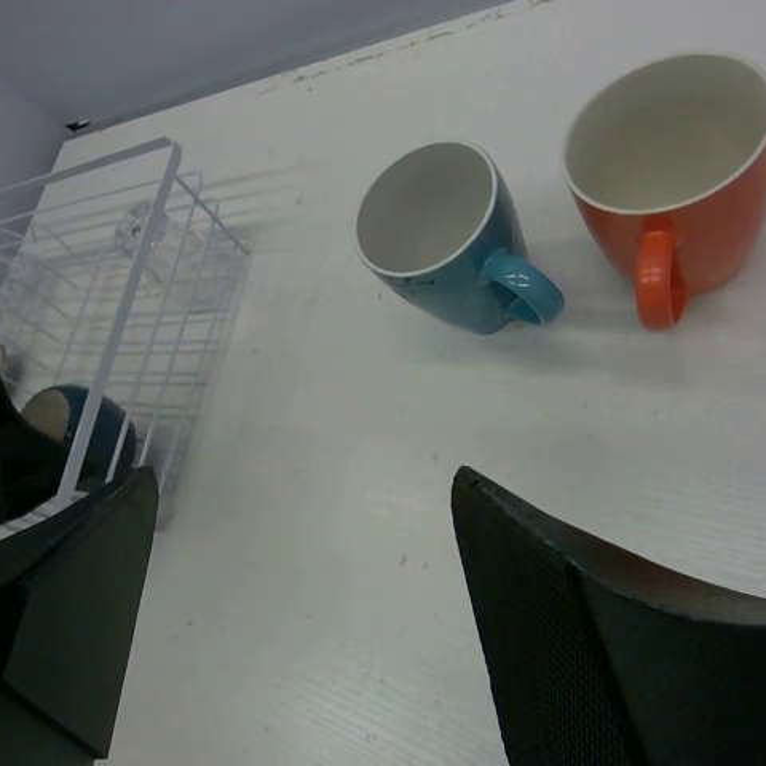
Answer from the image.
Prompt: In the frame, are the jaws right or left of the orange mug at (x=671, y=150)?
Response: left

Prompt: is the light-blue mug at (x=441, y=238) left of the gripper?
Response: No.

